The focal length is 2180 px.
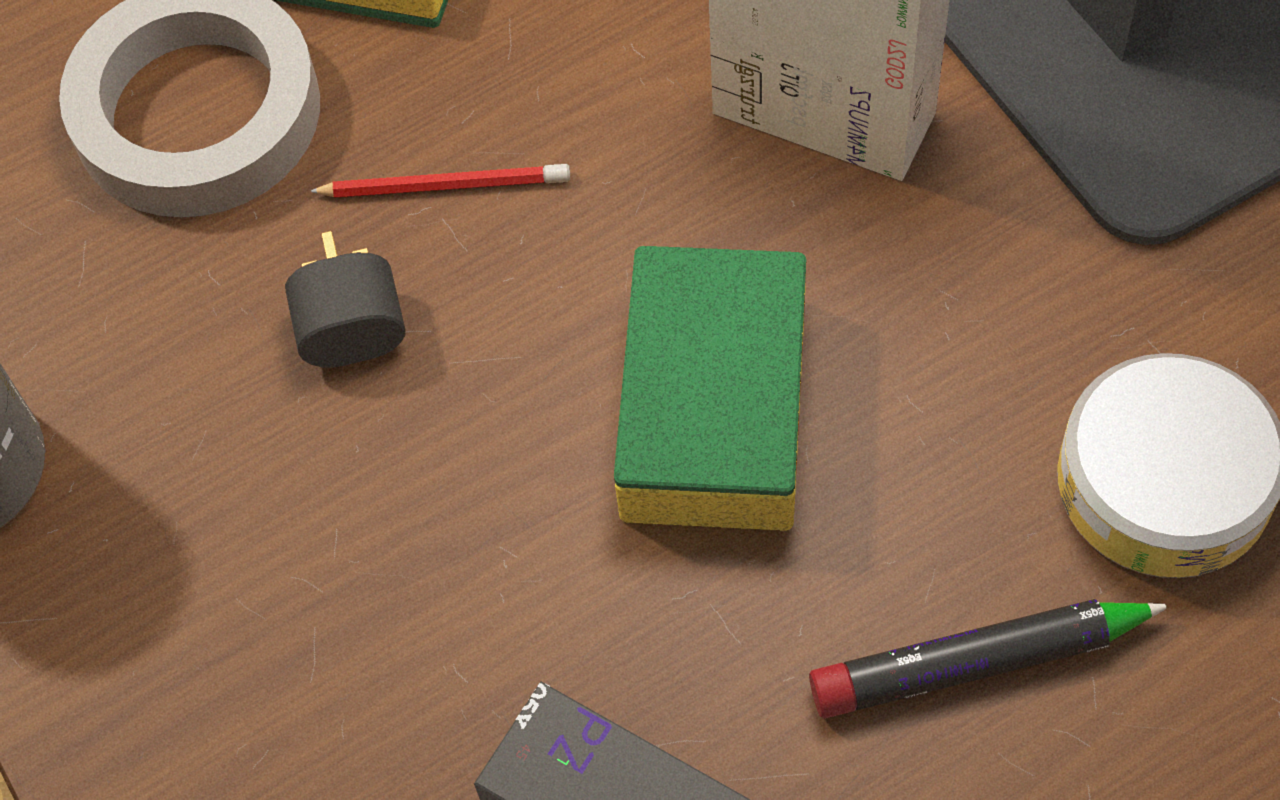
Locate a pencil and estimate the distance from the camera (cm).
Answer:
(446, 181), 94.8 cm

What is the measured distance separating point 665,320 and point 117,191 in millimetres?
257

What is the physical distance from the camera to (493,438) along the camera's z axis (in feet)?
2.941

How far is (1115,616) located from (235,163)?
0.414 meters

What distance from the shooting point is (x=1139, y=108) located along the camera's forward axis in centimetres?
94.4

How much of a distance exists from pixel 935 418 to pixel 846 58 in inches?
5.94

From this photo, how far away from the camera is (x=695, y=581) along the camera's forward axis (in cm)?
86.2

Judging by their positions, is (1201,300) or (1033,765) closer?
(1033,765)

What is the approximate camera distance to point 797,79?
35.99 inches

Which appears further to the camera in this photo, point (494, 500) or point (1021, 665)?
point (494, 500)

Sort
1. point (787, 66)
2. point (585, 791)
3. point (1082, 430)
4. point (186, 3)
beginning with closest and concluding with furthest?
point (585, 791) < point (1082, 430) < point (787, 66) < point (186, 3)

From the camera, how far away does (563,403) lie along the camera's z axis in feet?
2.960

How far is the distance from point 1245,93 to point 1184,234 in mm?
74

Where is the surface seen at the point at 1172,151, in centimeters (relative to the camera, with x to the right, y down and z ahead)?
(22.8, -10.6, 93.3)

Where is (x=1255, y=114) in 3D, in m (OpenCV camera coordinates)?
(0.265, -0.123, 0.940)

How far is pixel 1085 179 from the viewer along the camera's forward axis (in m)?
0.929

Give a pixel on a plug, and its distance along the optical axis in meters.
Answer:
(344, 308), 0.889 meters

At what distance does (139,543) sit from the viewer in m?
0.882

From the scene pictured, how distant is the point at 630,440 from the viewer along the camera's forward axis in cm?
84.9
